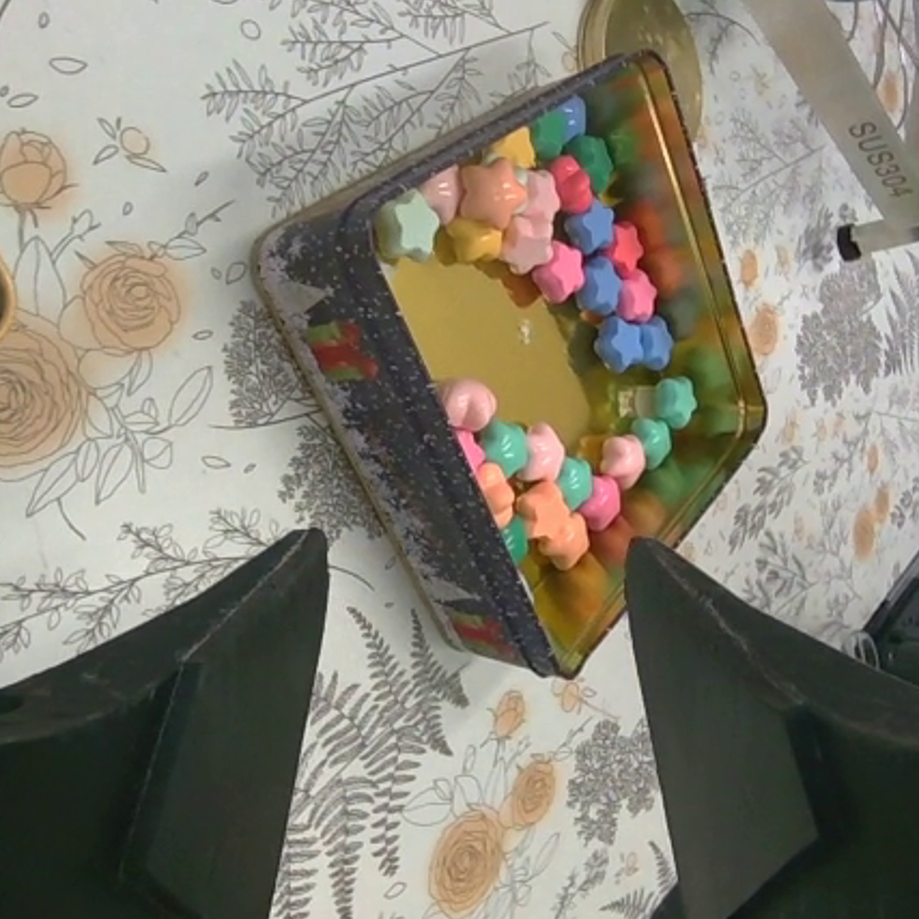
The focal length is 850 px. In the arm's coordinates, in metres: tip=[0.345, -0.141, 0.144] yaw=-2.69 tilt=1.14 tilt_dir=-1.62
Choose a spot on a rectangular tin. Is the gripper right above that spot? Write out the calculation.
Rectangular tin: at (362, 323)
Going straight down, the gripper lands at: (158, 527)
Offset right in the picture ≈ 0.037 m
Offset up in the picture ≈ 0.055 m
Picture right, in the arm's axes = (cos(yaw), sin(yaw)) = (cos(-2.69), sin(-2.69)) = (-0.900, -0.436)
Picture up, in the arm's axes = (-sin(yaw), cos(yaw)) = (0.436, -0.900)
Move = offset right * picture right + offset up * picture up = 0.037 * (-0.900, -0.436) + 0.055 * (0.436, -0.900) = (-0.009, -0.066) m
Target = tip + move = (0.345, -0.141) + (-0.009, -0.066) = (0.336, -0.207) m
Length of the move = sqrt((-0.009)^2 + (-0.066)^2) = 0.067 m
Lined up (within 0.02 m)? 0.067 >= 0.02, so no
